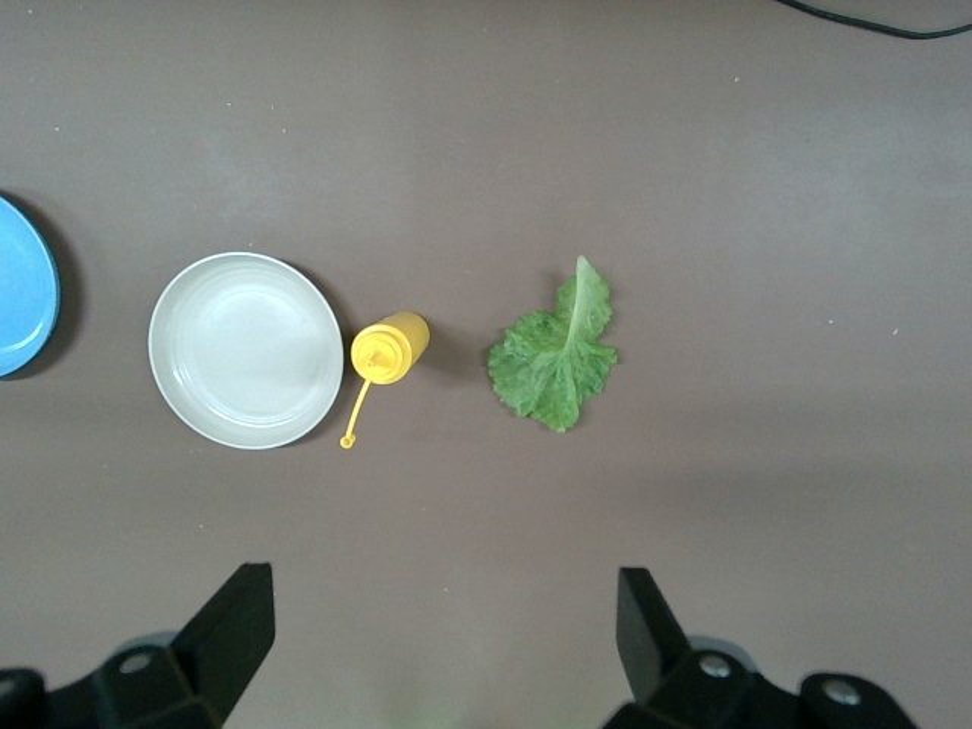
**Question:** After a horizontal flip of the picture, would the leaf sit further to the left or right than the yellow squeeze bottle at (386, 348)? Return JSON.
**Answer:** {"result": "left"}

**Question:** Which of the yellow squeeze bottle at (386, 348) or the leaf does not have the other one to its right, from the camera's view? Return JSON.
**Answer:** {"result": "the leaf"}

